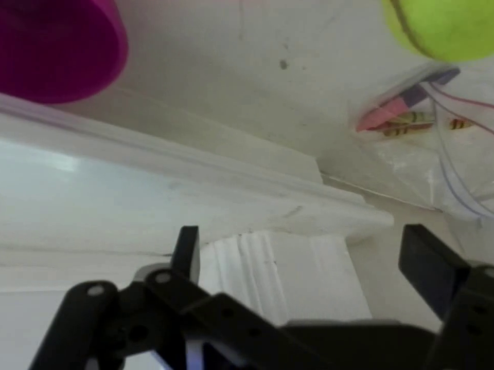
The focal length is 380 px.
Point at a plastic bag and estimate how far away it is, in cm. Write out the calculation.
Pixel: (472, 154)
Opposite edges: (451, 213), (465, 70)
Span in the image = sqrt((465 - 451)^2 + (213 - 70)^2) = 144 px
Real span: about 9.4 cm
Distance = focal length * real span / span in the image = 380 * 9.4 / 144 = 24.8 cm
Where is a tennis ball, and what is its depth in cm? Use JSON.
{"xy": [452, 30], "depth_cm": 13.6}
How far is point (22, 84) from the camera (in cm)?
14.4
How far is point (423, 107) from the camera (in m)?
0.249
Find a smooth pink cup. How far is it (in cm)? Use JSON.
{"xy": [40, 49], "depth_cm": 15.0}
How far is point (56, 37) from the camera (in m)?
0.152
